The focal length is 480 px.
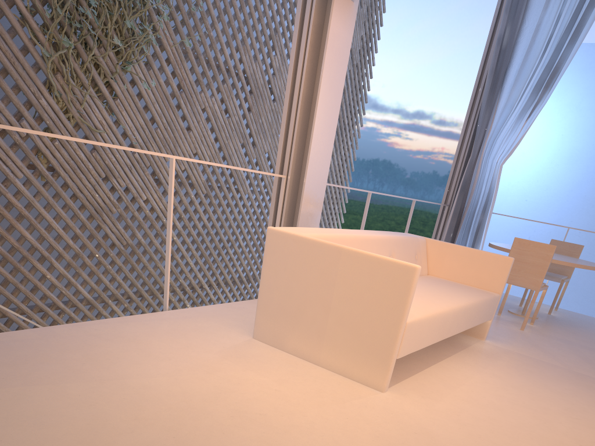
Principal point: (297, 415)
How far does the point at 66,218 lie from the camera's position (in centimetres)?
273

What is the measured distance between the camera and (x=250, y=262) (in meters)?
4.42

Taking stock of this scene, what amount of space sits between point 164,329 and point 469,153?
2.75 meters

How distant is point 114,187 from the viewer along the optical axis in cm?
300

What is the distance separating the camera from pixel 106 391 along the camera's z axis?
1.07 meters

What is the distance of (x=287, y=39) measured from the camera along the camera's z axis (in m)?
3.77

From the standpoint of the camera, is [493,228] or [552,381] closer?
[552,381]

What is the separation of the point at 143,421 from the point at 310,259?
69 cm

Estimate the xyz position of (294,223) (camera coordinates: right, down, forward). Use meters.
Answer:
(-0.01, -0.81, 2.02)

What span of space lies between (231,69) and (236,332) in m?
2.84

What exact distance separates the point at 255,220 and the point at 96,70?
5.97 ft

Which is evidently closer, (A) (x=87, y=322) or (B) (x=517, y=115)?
(A) (x=87, y=322)

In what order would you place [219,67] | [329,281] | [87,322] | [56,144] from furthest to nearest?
[219,67] → [56,144] → [87,322] → [329,281]

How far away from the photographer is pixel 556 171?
803 centimetres

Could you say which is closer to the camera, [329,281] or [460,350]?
[329,281]

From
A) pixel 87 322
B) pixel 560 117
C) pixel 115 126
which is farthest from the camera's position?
pixel 560 117

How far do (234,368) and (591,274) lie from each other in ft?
29.0

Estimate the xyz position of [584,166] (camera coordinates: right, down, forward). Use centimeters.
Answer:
(468, -405, 778)

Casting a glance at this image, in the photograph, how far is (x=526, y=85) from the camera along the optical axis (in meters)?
2.90

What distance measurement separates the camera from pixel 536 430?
4.21 feet

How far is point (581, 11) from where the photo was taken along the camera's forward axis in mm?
2670

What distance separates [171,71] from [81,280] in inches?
81.8

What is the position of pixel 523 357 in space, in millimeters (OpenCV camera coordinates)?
(914, -233, 1932)
